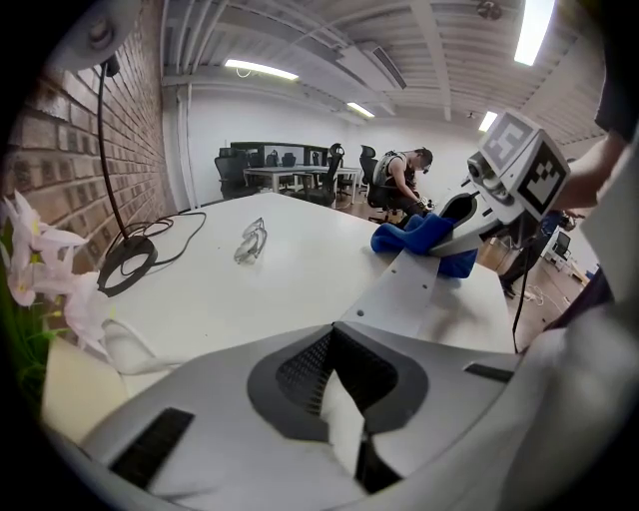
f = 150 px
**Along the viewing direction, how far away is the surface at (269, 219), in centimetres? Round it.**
35

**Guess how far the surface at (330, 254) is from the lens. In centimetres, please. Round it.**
24

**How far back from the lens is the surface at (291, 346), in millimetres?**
70

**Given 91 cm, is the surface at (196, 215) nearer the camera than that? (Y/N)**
Y

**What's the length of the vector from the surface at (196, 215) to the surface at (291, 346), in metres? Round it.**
0.52

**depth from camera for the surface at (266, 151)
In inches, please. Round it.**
127

